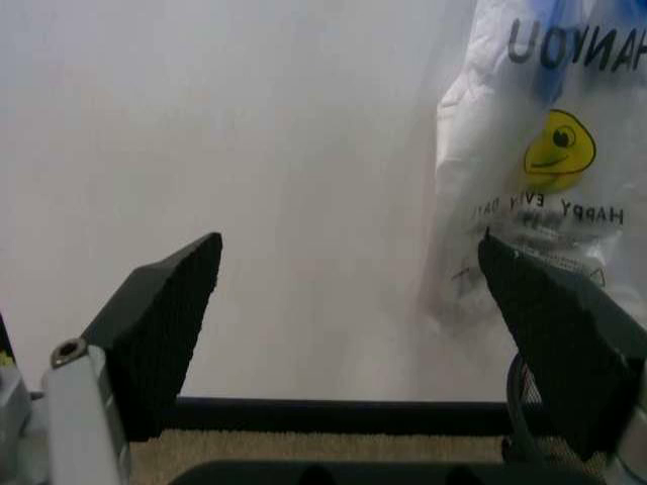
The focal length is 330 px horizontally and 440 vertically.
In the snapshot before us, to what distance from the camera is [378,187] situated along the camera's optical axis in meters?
0.444

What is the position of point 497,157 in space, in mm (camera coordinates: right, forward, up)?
(212, 394, 78)

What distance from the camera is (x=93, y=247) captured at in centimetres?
47.3

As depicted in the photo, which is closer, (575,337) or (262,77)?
(575,337)

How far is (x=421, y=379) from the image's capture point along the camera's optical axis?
1.678 feet

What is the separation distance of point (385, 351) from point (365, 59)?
0.312 metres

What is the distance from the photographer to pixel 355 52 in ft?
1.325

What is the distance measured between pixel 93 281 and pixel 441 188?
500mm

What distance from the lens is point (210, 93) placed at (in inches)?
16.44

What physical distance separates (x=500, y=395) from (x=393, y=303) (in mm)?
218

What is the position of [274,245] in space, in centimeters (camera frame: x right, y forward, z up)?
(-6.7, 46.5, -0.1)

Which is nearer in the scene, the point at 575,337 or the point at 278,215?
the point at 575,337

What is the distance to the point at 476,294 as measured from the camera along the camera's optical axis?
0.453 m

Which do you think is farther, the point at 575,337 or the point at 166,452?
the point at 166,452

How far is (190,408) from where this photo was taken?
524mm

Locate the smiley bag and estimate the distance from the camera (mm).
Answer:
(536, 171), 419 mm

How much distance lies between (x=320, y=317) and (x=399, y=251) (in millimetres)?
137

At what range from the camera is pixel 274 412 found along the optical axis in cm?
52.1
